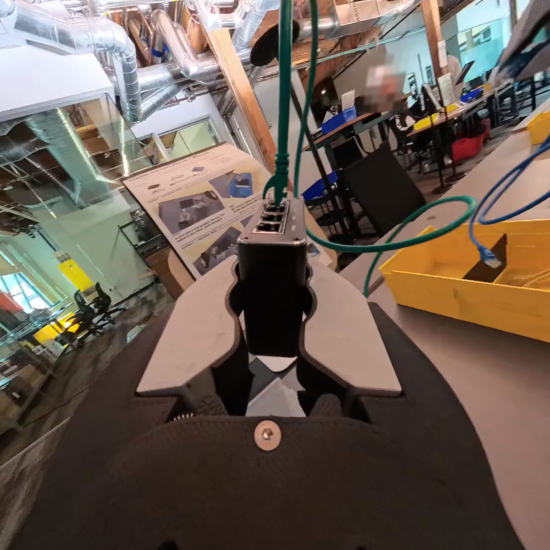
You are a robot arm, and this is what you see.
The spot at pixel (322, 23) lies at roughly 11.8 feet from the camera.
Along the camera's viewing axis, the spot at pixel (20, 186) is 15.0 feet out.
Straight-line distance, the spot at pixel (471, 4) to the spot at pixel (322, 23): 11.2 feet.
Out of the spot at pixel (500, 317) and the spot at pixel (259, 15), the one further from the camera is the spot at pixel (259, 15).
